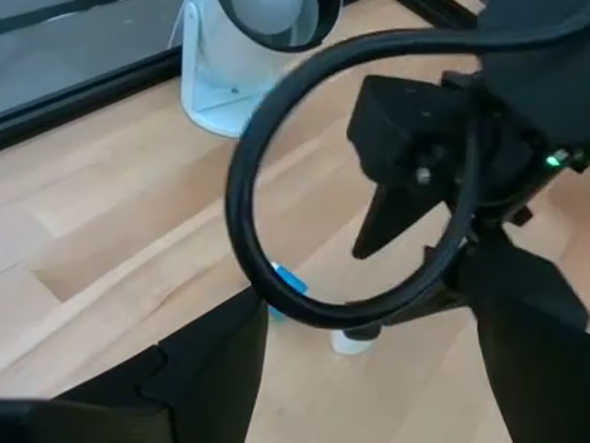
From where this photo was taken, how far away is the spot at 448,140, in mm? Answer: 206 mm.
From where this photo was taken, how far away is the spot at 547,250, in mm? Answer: 512 mm.
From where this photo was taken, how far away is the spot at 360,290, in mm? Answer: 416 mm.
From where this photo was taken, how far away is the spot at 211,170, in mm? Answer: 454 mm.
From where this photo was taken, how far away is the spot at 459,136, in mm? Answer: 202 mm.
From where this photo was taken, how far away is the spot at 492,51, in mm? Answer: 145 mm.
